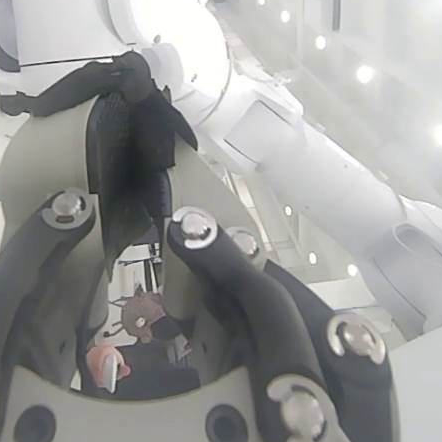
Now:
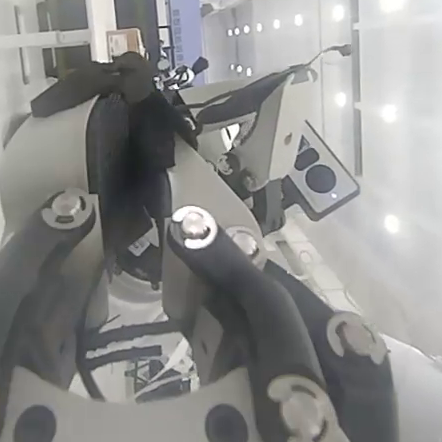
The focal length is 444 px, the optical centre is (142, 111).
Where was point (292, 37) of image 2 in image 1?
out of view
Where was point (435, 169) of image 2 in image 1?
[409, 18]
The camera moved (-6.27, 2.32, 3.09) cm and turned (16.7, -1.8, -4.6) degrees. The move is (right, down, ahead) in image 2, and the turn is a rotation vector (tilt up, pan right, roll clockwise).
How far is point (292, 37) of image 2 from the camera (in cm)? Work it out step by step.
Match in image 1: out of view, so can't triangulate
Estimated depth ~ 676.0 cm
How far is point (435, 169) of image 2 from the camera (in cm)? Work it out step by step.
Match in image 1: (409, 18)
Lens distortion: small
Without the rotation = (409, 18) rotated by (-16.7, 1.8, 4.6) degrees = (427, 171)
Parallax in x = 427 - 435 = -8 px, too small to triangulate
Estimated depth ~ 479.5 cm
